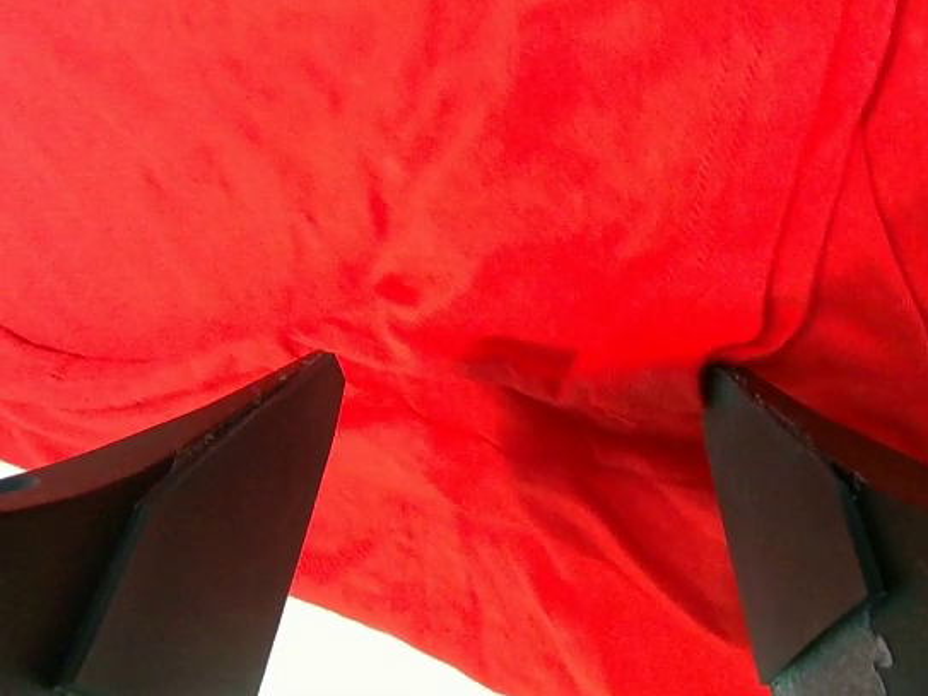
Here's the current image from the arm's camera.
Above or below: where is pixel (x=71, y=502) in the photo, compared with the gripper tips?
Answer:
below
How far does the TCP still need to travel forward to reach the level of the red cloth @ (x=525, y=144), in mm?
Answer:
52
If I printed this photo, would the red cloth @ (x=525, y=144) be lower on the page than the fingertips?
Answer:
no
